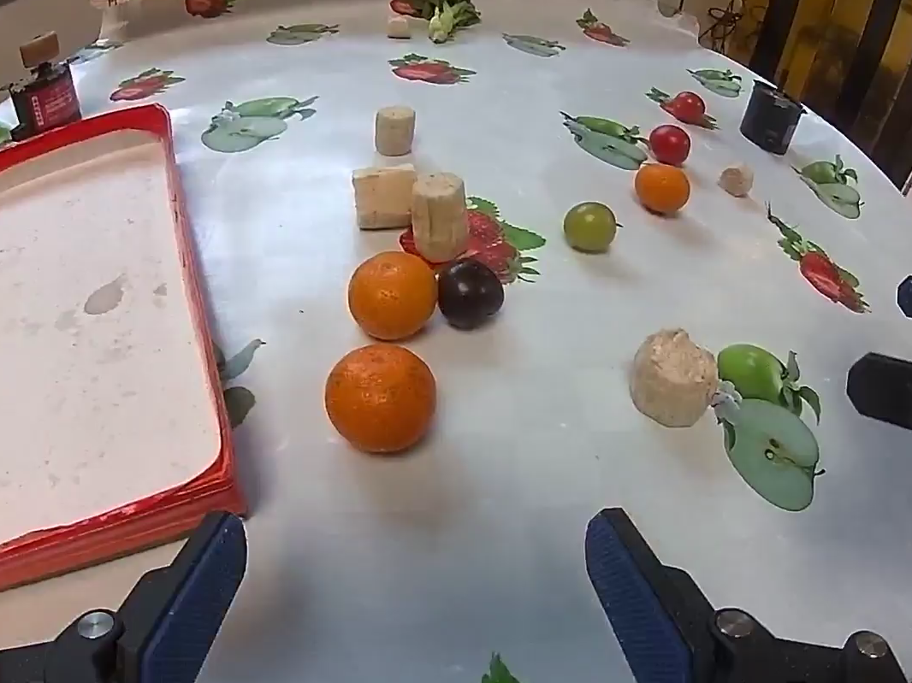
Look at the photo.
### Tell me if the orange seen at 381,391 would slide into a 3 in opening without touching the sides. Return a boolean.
true

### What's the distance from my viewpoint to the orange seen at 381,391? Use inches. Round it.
6

